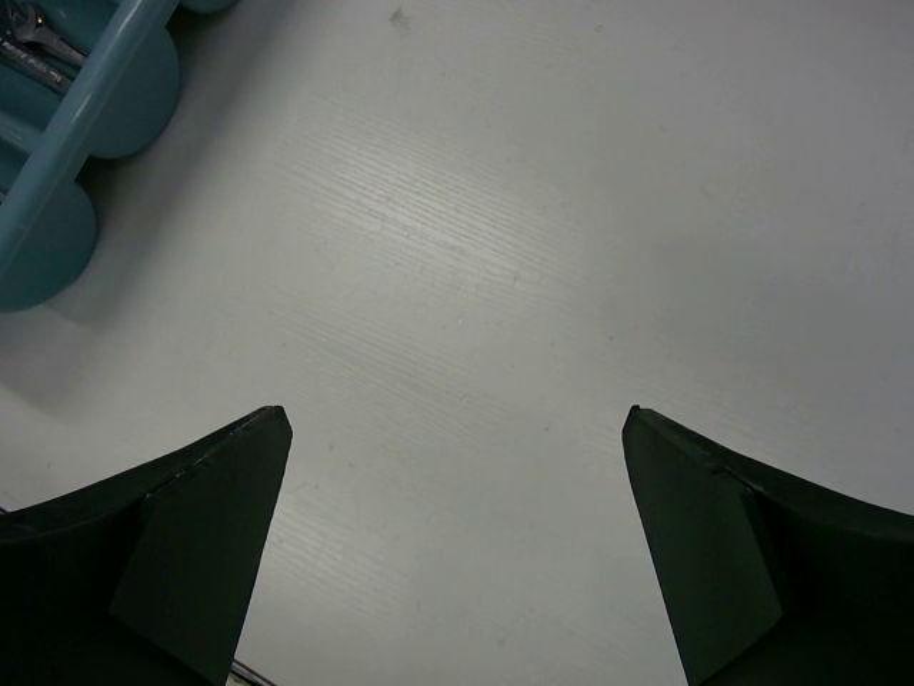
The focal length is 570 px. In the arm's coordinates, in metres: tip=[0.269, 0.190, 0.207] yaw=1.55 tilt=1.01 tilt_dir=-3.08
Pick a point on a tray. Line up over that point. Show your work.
Tray: at (64, 142)
Going straight down, the gripper lands at: (502, 424)
Offset right in the image ≈ -0.240 m
Offset up in the image ≈ 0.161 m
Image right, in the arm's axes = (cos(yaw), sin(yaw)) = (cos(1.55), sin(1.55)) = (0.021, 1.000)
Image up, in the arm's axes = (-sin(yaw), cos(yaw)) = (-1.000, 0.021)
Move = offset right * image right + offset up * image up = -0.240 * (0.021, 1.000) + 0.161 * (-1.000, 0.021) = (-0.166, -0.237) m
New position = tip + move = (0.269, 0.190) + (-0.166, -0.237) = (0.103, -0.047) m
Length of the move = sqrt((-0.166)^2 + (-0.237)^2) = 0.289 m
Lined up already (within 0.02 m)? 0.289 >= 0.02, so no
